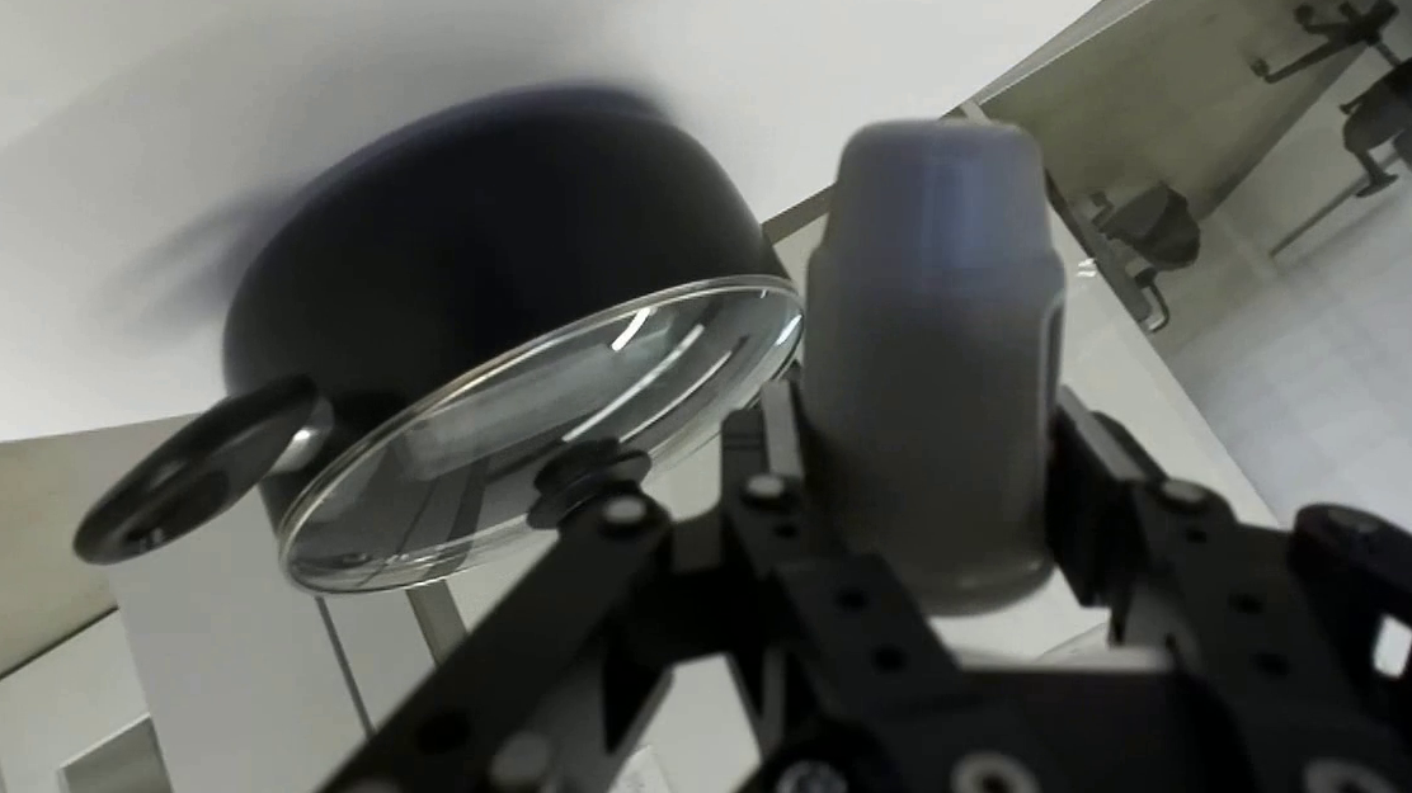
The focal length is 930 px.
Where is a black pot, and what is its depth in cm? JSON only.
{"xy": [516, 308], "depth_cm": 31.7}
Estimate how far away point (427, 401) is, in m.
0.309
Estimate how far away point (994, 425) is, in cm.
14.2
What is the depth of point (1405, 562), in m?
0.112
